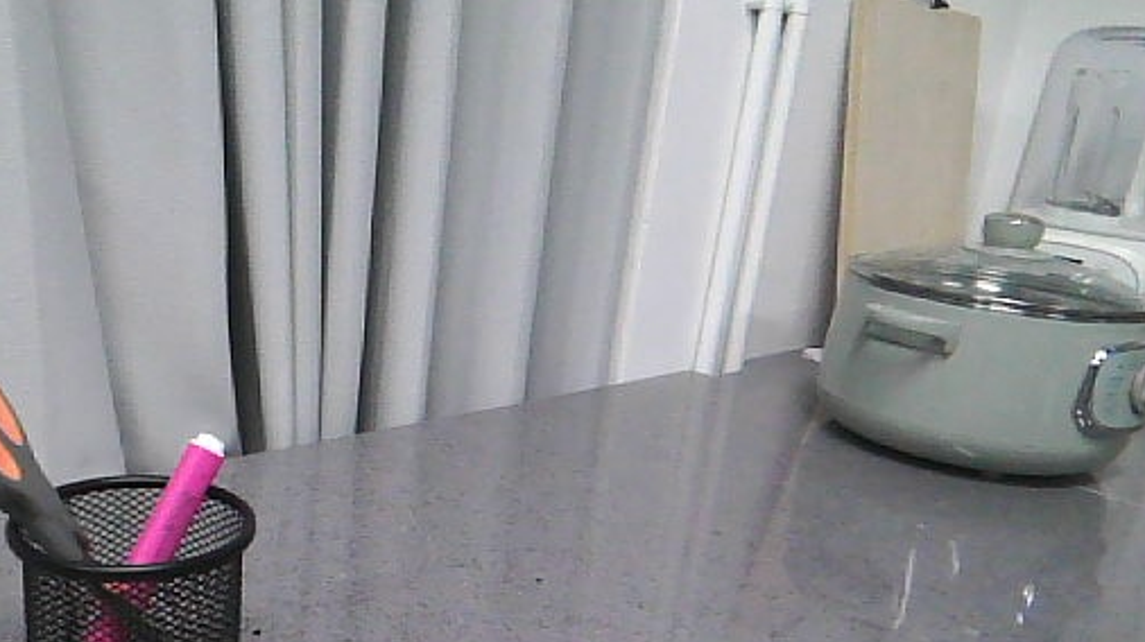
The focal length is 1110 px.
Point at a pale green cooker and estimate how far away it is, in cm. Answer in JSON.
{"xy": [999, 356], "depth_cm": 80.0}
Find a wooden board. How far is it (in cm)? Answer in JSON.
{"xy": [913, 53], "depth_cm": 112.3}
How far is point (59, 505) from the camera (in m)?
0.398
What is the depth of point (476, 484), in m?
0.747
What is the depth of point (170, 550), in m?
0.427
